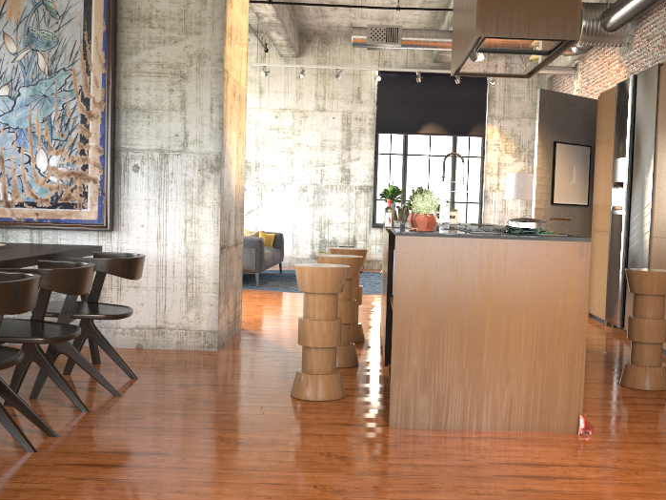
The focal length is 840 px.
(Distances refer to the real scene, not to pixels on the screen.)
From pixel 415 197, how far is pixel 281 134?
13.4 m

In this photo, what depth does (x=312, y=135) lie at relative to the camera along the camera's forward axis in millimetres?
19074

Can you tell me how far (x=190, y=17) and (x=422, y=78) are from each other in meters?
11.6

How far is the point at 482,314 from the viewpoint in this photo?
5.33m

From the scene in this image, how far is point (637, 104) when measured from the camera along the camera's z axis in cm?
944

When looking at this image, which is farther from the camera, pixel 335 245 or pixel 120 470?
pixel 335 245

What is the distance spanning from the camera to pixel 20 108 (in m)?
7.98

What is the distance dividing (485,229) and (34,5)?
186 inches

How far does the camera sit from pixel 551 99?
11.8 m

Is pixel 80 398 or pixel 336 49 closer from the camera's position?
pixel 80 398

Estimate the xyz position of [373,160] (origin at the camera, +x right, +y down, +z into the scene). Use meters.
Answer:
(0.91, -2.01, 19.04)

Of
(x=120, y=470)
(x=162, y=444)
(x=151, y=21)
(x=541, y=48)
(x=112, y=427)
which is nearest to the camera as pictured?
(x=120, y=470)

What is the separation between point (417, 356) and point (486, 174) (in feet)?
46.2

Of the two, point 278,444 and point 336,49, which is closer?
point 278,444

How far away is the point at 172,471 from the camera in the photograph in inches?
175

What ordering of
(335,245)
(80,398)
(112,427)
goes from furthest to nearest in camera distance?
(335,245)
(80,398)
(112,427)

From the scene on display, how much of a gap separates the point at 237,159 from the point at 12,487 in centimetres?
522

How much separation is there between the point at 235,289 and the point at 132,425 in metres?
3.79

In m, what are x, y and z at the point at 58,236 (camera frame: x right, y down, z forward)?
(-2.56, -0.13, 8.09)

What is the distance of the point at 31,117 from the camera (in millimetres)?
7979

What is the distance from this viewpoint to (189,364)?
7.35 metres

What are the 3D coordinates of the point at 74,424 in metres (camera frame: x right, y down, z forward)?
(-1.60, 1.08, 5.36)

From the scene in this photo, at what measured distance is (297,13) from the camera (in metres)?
17.3
